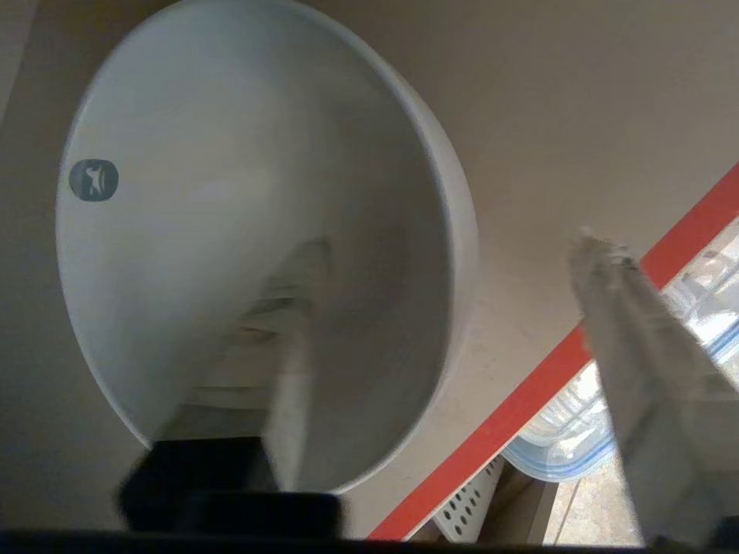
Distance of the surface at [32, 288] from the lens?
10.7 inches.
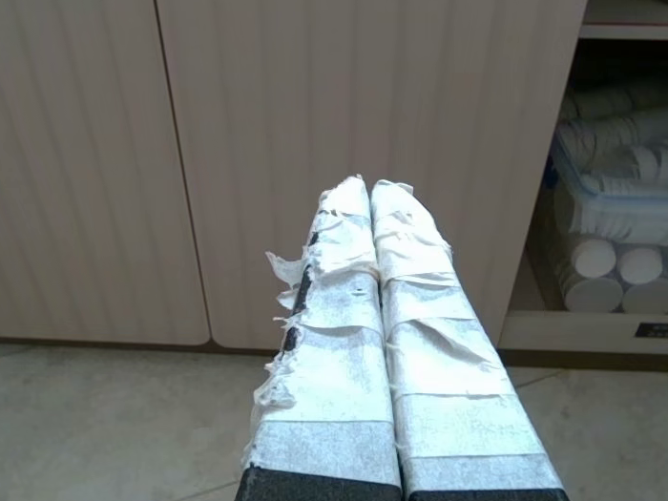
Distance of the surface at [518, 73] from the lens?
25.5 inches.
